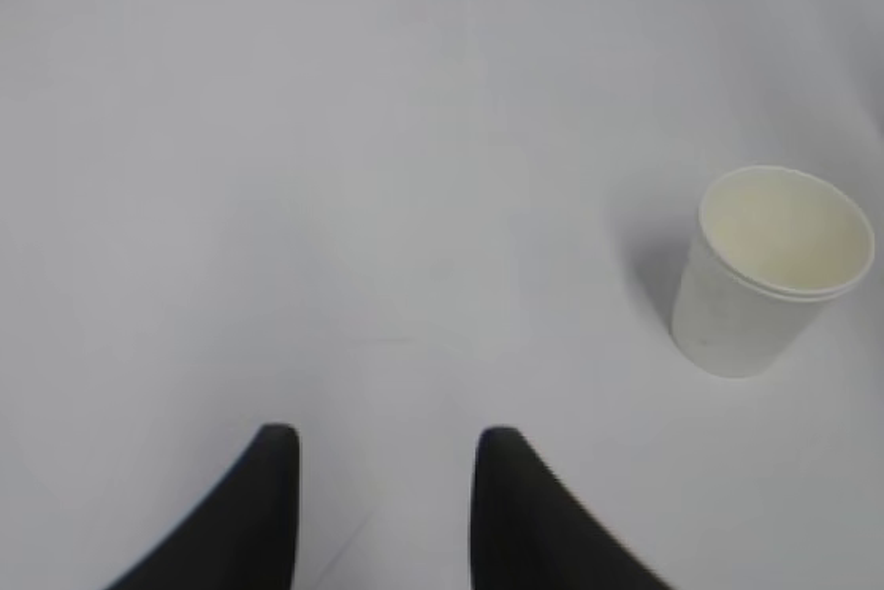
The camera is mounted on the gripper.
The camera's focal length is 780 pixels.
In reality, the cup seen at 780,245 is 67 mm wide.
